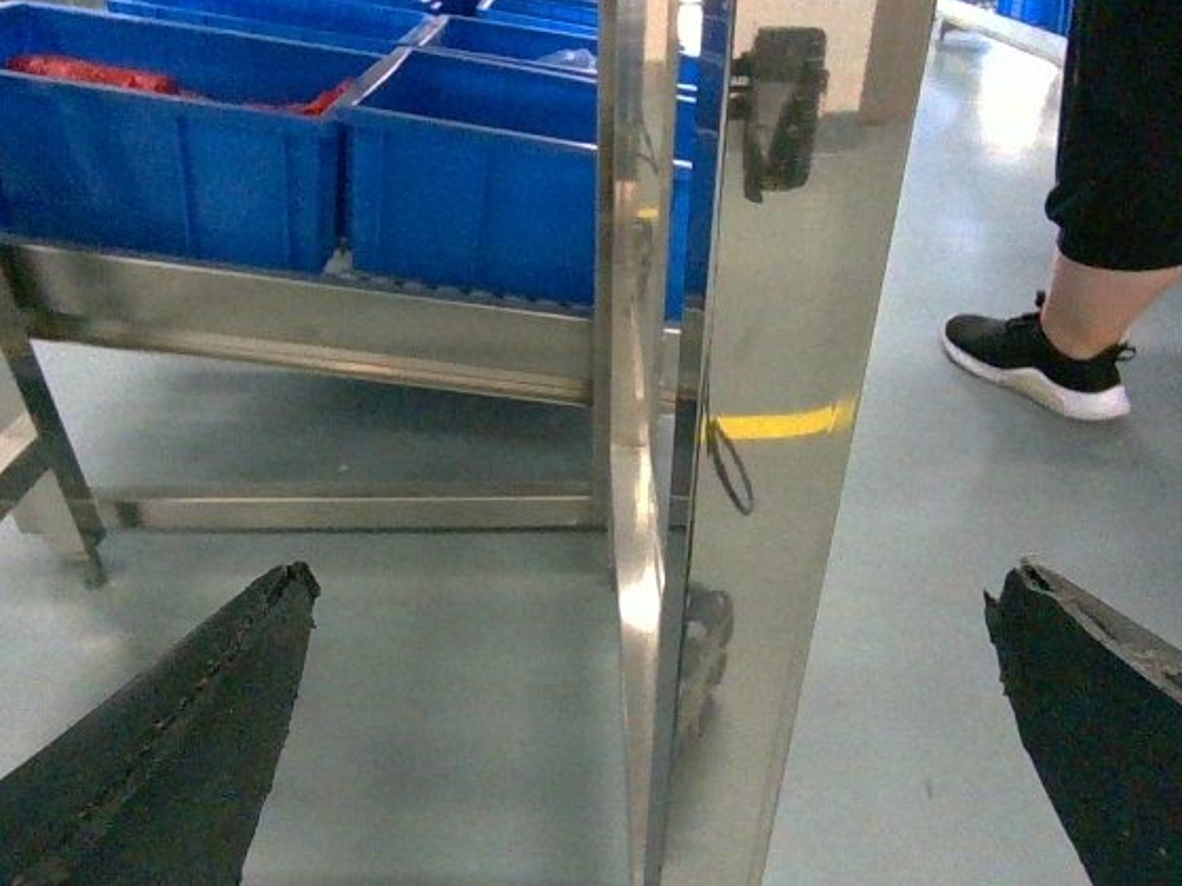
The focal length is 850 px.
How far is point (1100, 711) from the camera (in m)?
0.081
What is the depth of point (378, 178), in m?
0.841
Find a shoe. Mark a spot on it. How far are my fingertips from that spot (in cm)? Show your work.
Where the fingertips would meet: at (646, 591), depth ≈ 10.1 cm
Shoe: at (1033, 355), depth ≈ 127.7 cm
Forward = object depth - fingertip depth = 127.7 - 10.1 = 117.6 cm
Right of the fingertips ≈ 69.1 cm
Down from the fingertips ≈ -9.1 cm
Total distance = sqrt(forward^2 + right^2 + down^2) = sqrt(117.6^2 + 69.1^2 + (-9.1)^2) = 136.7 cm
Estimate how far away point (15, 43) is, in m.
1.023
